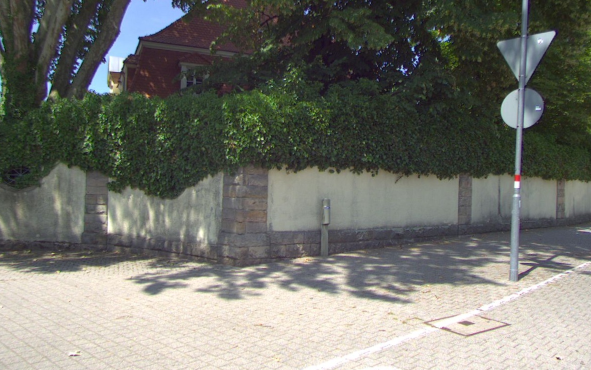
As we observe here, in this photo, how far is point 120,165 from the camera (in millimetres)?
10500

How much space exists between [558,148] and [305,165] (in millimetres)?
10009

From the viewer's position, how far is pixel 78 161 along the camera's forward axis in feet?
35.3

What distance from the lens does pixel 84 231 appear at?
10921 mm

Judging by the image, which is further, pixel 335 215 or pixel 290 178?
pixel 335 215

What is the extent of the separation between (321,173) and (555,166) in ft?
30.4

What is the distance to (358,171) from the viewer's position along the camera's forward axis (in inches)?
416

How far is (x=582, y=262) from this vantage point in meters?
9.16

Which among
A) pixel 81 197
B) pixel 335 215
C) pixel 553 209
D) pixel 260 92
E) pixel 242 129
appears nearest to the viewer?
pixel 242 129

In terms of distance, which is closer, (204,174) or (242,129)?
(242,129)

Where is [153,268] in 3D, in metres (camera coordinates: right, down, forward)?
(-2.47, 1.39, 8.42)

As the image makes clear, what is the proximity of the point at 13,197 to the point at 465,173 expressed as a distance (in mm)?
10908

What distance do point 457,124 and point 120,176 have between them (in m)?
7.91

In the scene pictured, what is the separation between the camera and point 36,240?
10998mm

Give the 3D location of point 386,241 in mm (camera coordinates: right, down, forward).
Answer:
(1960, 1173, 10989)

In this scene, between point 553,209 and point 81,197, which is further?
point 553,209

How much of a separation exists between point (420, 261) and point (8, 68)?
11790 millimetres

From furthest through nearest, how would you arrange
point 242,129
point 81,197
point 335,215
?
point 81,197 → point 335,215 → point 242,129

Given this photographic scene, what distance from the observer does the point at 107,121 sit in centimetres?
1060

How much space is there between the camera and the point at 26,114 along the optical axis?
11.0 m

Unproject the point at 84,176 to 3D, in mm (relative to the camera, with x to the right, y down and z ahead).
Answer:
(-4810, -175, 11007)

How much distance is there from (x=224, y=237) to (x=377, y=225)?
140 inches

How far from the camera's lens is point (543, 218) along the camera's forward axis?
623 inches
